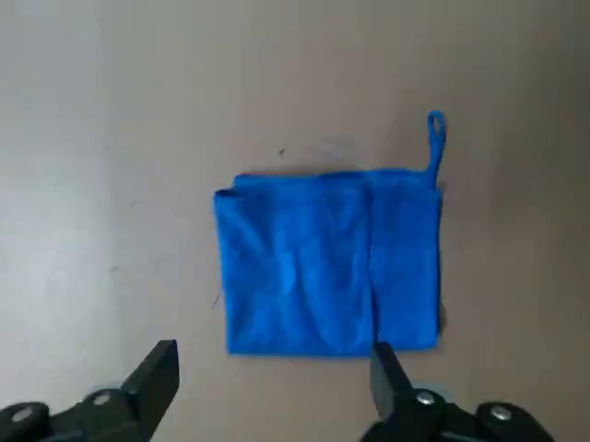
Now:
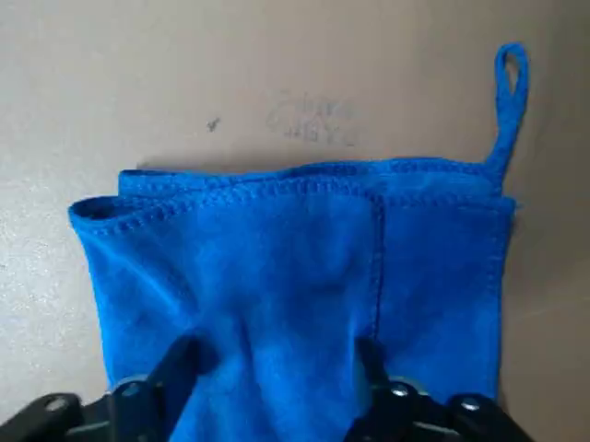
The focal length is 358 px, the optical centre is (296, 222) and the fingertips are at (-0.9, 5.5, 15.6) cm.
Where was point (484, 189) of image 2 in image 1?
[424, 185]
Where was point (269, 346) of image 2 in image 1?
[310, 269]
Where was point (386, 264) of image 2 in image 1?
[373, 222]
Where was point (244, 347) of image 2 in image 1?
[296, 269]
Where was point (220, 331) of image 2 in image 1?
[283, 259]
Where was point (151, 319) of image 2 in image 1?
[248, 253]
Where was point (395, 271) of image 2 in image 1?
[377, 228]
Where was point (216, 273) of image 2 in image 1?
[283, 228]
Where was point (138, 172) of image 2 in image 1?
[245, 175]
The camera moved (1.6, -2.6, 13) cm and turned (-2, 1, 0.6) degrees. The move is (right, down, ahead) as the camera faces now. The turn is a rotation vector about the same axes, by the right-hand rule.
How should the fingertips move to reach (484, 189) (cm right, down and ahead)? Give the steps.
Match in image 1: (424, 185)
Lens distortion: small
With the camera's turn undone = (424, 185) rotated by (2, -1, -0.6) degrees = (417, 171)
Disparity in x = 417 - 484 = -67 px
Pixels from centre = 417 - 296 = 121 px
Depth = (focal length × move right - pixels from centre × move ahead) / disparity = (358 × 1.6 - 121 × 13) / (-67) = (572.8 - 1573) / (-67) = -1000.2 / (-67) = 14.9 cm
Right of the camera = (x - centre x) × depth / focal length = (484 - 296) × 14.9 / 358 = 7.8 cm
Down from the camera = (y - centre y) × depth / focal length = (189 - 222) × 14.9 / 358 = -1.4 cm
Offset = (right, down, depth) - fingertips = (7.8, -1.4, 14.9) - (-0.9, 5.5, 15.6) = (8.7, -6.9, -0.7) cm
Would the fingertips close on that exact spot? no
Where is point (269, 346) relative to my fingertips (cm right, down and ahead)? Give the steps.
Match in image 1: (310, 269)
Lens distortion: small
With the camera's turn undone = (310, 269) rotated by (2, -1, -0.6) degrees = (304, 256)
Disparity in y = 256 - 346 = -90 px
Pixels from centre = 256 - 222 = 34 px
Depth = (focal length × move down - pixels from centre × move ahead) / disparity = (358 × (-2.6) - 34 × 13) / (-90) = (-930.8 - 442) / (-90) = -1372.8 / (-90) = 15.3 cm
Right of the camera = (x - centre x) × depth / focal length = (269 - 296) × 15.3 / 358 = -1.2 cm
Down from the camera = (y - centre y) × depth / focal length = (346 - 222) × 15.3 / 358 = 5.3 cm
Offset = (right, down, depth) - fingertips = (-1.2, 5.3, 15.3) - (-0.9, 5.5, 15.6) = (-0.3, -0.2, -0.3) cm
Would the fingertips close on that exact spot? yes
